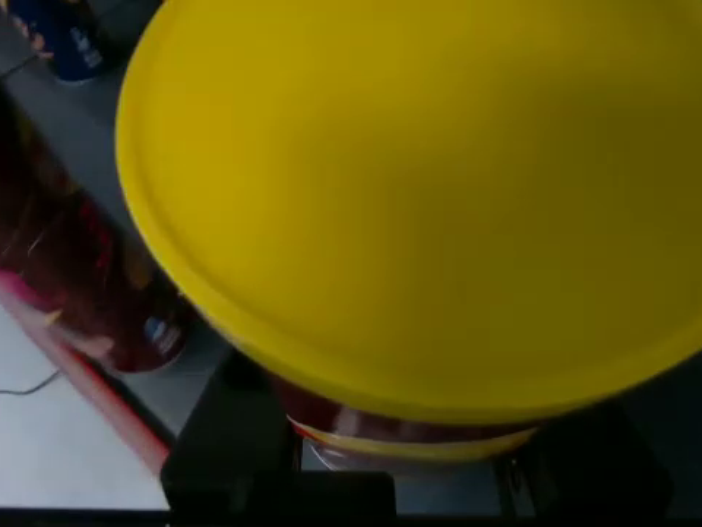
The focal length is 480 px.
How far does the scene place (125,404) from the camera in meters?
0.301

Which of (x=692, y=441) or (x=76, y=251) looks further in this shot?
(x=692, y=441)

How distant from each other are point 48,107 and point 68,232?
0.345m

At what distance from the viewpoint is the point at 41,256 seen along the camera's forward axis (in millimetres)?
197

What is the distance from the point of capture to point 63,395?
325 millimetres

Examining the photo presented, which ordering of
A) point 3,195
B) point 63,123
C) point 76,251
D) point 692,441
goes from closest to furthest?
1. point 3,195
2. point 76,251
3. point 692,441
4. point 63,123

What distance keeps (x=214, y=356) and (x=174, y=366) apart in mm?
26

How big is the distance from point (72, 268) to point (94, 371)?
131mm

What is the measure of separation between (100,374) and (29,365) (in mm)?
69

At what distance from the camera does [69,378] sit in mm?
318

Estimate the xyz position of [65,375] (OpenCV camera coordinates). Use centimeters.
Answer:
(-19.3, 7.5, 32.3)

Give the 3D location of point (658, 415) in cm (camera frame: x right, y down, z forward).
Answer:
(17.6, 8.7, 27.9)

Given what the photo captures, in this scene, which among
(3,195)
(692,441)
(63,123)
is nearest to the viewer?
(3,195)

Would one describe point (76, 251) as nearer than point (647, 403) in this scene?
Yes

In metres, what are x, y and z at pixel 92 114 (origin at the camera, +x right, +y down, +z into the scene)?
(-0.246, -0.141, 0.456)

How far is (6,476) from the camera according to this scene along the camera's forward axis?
305 millimetres

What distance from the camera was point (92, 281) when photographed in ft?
0.744

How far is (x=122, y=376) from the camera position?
310 mm

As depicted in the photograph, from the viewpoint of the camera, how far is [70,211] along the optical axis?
0.202 meters

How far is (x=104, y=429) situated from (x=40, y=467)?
4.5cm

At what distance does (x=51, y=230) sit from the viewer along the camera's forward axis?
195mm

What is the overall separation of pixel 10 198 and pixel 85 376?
0.591 feet
